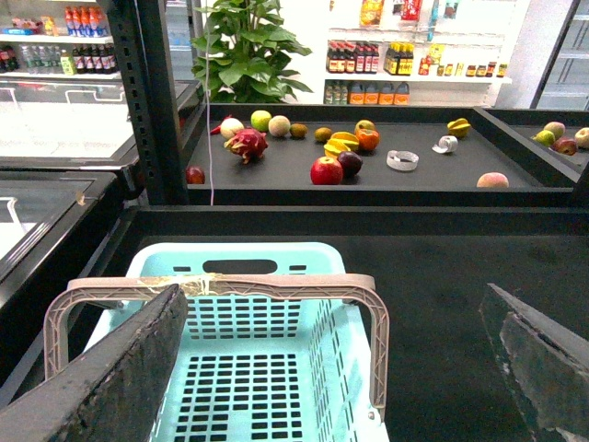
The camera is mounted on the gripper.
The estimated depth of the point at (262,115) from the camera is 144.6cm.
Of the point at (543,340) and the point at (395,168), the lower depth value goes to the point at (543,340).
The camera sees the point at (72,404) at a depth of 6.0cm.
Between the point at (76,363) and the point at (216,354), the greater distance from the camera belongs to the point at (216,354).
A straight line from the point at (395,168) to the point at (122,362) would be 124.2cm long.
